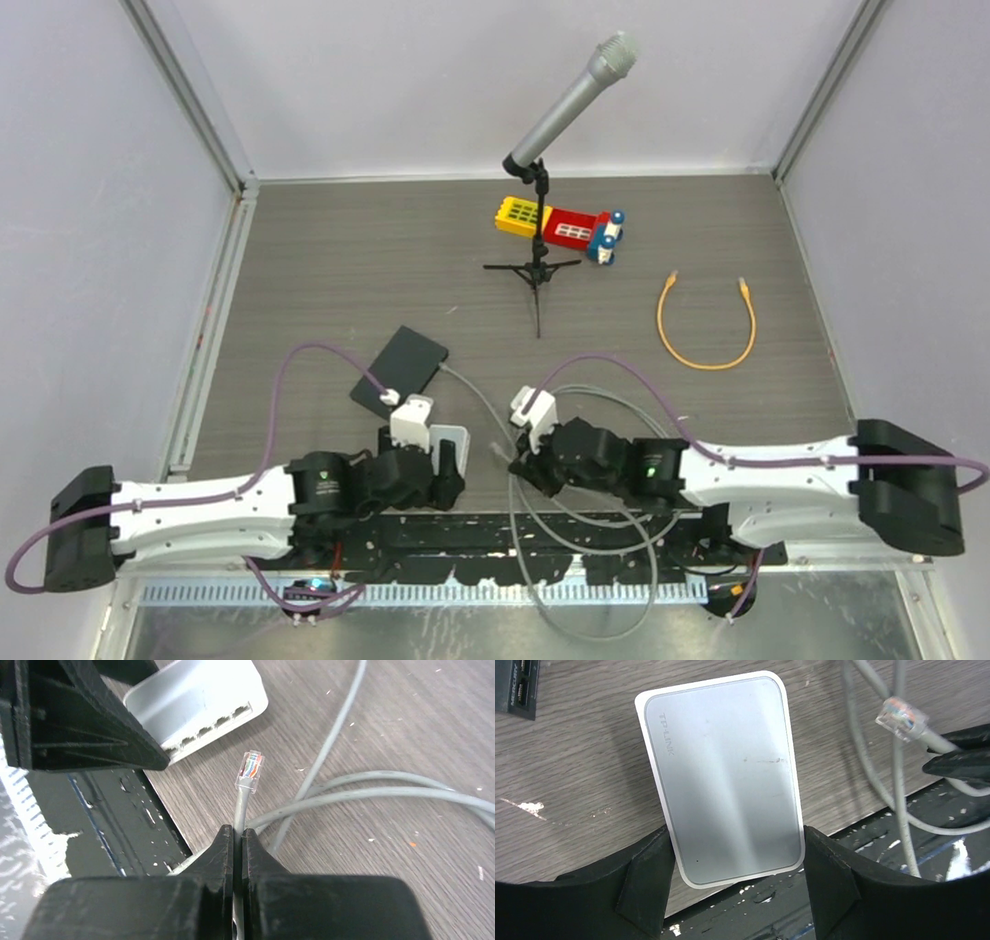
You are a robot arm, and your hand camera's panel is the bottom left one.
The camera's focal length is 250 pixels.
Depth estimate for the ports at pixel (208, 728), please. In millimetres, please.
roughly 180 millimetres

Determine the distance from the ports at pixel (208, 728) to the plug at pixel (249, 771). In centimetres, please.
roughly 6.2 centimetres

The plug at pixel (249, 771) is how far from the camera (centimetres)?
roughly 13.8 centimetres

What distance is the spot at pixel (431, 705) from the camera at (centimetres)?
roughly 19.8 centimetres

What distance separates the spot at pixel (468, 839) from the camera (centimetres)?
roughly 18.4 centimetres

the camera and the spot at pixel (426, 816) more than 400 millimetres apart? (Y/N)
N

